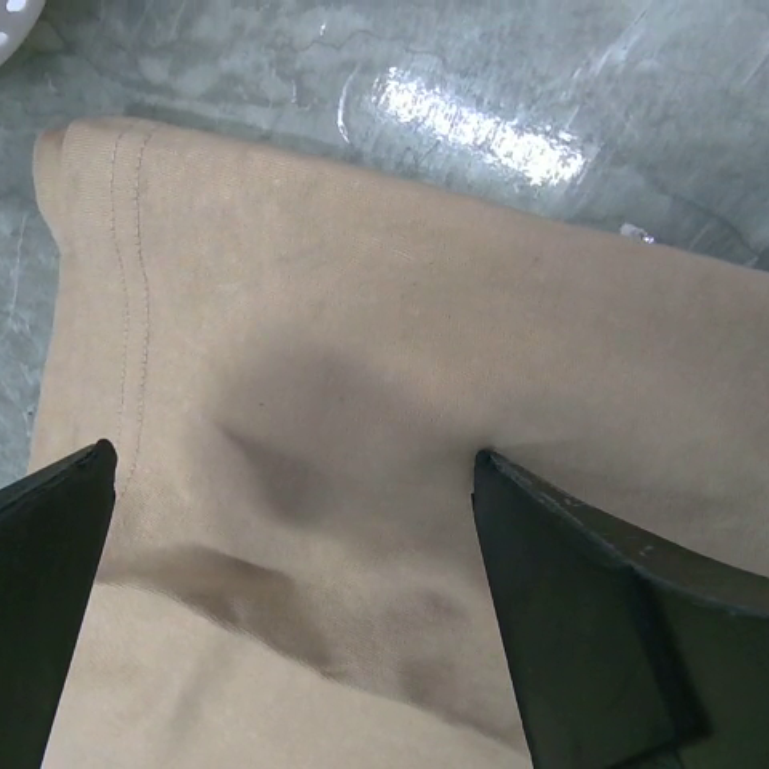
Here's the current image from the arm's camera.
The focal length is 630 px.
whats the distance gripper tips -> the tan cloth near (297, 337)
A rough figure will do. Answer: 3 centimetres
